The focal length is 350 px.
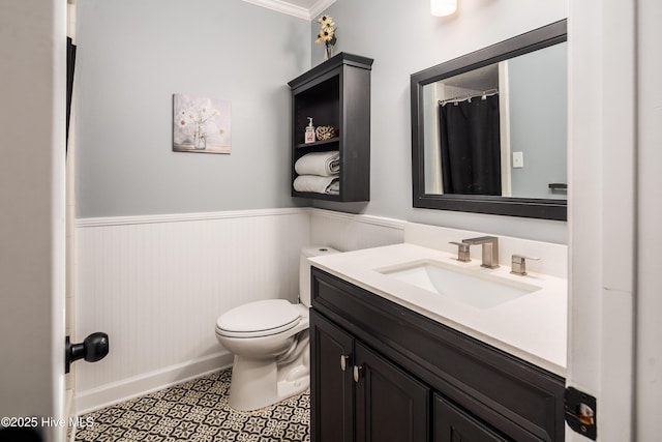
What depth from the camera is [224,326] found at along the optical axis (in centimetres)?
181

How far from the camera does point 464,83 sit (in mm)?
1478

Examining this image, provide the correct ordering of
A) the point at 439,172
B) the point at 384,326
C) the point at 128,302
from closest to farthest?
the point at 384,326 < the point at 439,172 < the point at 128,302

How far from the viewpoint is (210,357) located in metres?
2.24

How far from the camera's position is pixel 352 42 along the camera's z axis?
2133mm

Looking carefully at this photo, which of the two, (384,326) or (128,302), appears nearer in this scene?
(384,326)

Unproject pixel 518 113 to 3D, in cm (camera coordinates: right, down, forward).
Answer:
(69, -40, 129)

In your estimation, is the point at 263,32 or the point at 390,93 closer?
the point at 390,93

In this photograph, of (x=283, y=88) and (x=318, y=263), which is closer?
(x=318, y=263)

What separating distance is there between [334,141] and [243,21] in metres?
1.02

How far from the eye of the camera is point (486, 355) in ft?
2.48

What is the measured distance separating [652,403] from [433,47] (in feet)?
5.27

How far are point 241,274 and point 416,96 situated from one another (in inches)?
60.7

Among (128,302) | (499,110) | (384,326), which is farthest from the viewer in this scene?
(128,302)

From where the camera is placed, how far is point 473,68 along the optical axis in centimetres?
143

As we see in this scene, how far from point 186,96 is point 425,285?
1.72m

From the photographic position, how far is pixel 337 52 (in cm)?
229

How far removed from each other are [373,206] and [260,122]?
984 millimetres

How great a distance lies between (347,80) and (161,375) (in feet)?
6.58

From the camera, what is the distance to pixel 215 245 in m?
2.24

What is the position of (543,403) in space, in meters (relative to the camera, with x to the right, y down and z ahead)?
(0.40, 0.34, 0.66)

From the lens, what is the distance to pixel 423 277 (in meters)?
1.44

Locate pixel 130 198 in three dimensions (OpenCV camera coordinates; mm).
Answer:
(-1121, -127, 1966)
